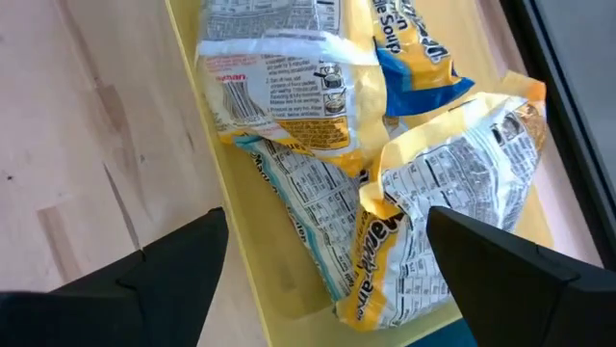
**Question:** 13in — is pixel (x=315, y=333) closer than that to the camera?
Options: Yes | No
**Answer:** Yes

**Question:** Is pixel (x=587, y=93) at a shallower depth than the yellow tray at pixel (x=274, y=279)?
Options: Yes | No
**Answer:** No

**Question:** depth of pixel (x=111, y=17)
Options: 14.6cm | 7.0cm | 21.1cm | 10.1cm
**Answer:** 21.1cm

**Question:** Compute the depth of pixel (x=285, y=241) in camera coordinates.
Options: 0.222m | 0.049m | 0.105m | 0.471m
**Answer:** 0.222m

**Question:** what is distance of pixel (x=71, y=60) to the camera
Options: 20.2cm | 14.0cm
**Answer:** 20.2cm

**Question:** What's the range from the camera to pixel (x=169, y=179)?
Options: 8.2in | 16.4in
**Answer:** 8.2in

